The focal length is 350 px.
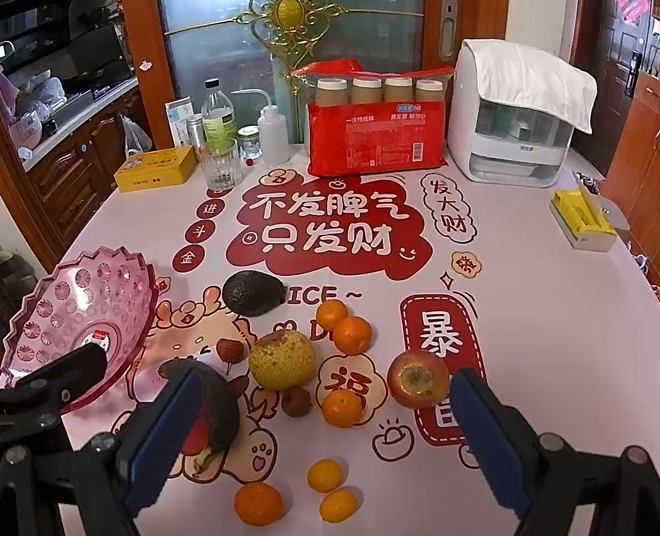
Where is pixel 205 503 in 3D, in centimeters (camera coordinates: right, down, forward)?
(-12.5, 23.7, 27.0)

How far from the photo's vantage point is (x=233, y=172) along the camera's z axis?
64.9 centimetres

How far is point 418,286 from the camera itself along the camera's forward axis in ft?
1.537

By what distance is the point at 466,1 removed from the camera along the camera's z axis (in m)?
0.533

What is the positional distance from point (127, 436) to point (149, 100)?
878mm

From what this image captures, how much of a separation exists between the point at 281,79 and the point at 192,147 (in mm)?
263

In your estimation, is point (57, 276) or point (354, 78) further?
point (354, 78)

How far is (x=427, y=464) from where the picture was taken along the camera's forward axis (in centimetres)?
30.1

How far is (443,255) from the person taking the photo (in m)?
0.511

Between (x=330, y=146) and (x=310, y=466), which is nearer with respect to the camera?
(x=310, y=466)

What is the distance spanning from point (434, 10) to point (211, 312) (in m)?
0.741

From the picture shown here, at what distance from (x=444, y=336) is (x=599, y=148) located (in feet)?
10.034

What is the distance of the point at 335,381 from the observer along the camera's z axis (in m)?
0.374

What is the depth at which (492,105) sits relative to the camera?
532 mm

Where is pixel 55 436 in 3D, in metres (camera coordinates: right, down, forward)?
(-0.084, 0.051, 0.070)

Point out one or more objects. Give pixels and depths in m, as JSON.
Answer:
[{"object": "dark banana", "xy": [218, 404], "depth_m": 0.325}, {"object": "avocado", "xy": [253, 293], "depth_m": 0.414}, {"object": "spotted yellow pear", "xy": [280, 359], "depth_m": 0.334}, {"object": "pink plastic fruit bowl", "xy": [61, 321], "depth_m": 0.404}, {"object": "red apple", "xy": [417, 378], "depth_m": 0.320}]

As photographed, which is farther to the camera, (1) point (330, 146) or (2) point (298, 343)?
(1) point (330, 146)

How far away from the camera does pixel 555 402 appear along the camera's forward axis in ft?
1.086
